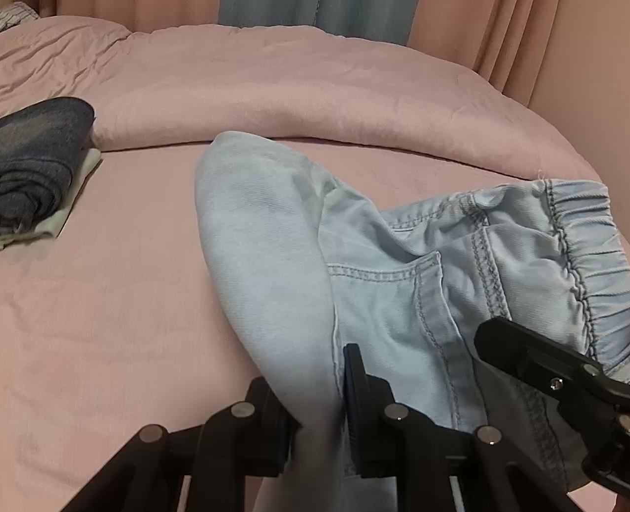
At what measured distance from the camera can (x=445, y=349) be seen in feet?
0.439

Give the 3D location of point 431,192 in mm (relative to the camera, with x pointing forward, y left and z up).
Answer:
(399, -163, 91)

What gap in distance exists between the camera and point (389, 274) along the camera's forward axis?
15.6 cm

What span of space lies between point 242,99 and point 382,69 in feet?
1.388

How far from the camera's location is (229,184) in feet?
0.404

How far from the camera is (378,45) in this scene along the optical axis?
2.729 feet

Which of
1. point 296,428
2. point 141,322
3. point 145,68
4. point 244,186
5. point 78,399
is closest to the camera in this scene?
point 296,428

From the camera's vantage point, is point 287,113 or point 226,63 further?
point 226,63

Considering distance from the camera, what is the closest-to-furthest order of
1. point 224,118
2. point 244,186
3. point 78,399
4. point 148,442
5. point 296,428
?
point 148,442
point 296,428
point 244,186
point 78,399
point 224,118

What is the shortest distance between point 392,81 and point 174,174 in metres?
0.470

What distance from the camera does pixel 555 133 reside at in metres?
0.612

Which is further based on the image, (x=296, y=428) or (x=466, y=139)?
(x=466, y=139)

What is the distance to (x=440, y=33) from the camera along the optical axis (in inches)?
36.98

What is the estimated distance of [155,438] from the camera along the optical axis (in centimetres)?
6.1

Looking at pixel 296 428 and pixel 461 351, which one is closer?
pixel 296 428

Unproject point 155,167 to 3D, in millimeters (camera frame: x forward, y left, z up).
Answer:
(367, 221, 126)

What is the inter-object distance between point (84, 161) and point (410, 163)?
1.612 feet

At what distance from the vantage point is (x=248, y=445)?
0.217 feet

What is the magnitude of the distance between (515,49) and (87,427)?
1699 millimetres

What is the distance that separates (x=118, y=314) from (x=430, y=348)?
0.773ft

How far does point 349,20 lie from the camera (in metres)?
0.890

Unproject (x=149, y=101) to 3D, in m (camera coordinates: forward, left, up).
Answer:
(0.372, 0.254, 0.241)
